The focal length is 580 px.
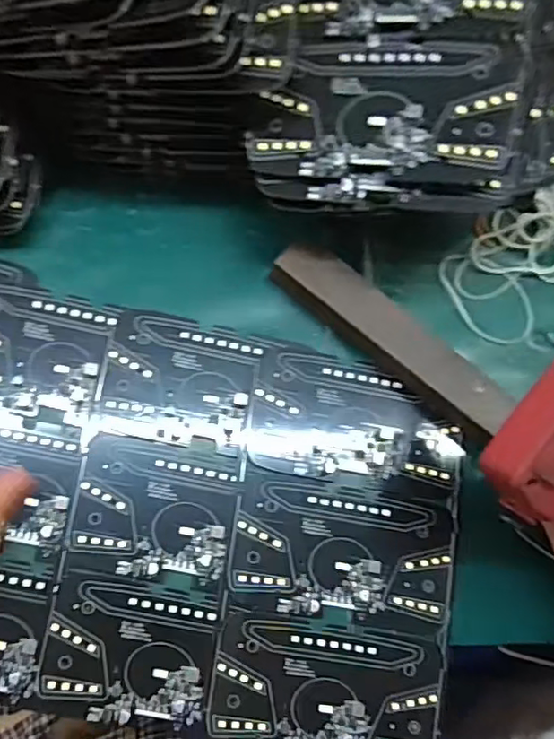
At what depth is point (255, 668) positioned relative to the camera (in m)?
0.29

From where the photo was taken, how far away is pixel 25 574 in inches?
11.07

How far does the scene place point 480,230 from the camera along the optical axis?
43.4cm

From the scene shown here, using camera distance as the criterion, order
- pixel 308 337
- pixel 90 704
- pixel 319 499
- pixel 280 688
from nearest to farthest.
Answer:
1. pixel 90 704
2. pixel 280 688
3. pixel 319 499
4. pixel 308 337

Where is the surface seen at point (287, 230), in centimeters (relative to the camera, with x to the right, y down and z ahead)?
(0.2, -7.9, 39.7)

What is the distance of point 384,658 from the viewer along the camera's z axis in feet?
1.03

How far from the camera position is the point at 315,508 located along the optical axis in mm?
335

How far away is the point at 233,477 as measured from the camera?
0.33 meters

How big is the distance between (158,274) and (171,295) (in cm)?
1.6

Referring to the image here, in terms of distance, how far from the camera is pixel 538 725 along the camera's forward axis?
2.357ft

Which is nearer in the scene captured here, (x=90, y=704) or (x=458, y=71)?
(x=90, y=704)

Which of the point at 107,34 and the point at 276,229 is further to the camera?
the point at 276,229

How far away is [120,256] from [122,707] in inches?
10.41

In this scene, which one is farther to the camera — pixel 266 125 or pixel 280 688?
pixel 266 125

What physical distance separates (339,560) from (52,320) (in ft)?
0.72

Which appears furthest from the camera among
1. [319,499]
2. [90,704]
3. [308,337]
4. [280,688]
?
[308,337]

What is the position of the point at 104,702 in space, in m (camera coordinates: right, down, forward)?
(-0.090, 0.177, 0.266)

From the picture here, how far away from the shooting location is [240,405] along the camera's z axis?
0.35 meters

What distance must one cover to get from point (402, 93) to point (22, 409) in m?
0.26

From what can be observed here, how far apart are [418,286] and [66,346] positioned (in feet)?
0.73

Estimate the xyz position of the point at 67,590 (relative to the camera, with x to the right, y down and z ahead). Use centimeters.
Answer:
(-11.4, 12.0, 28.3)

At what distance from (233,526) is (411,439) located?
0.12 meters

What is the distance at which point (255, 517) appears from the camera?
1.062 feet
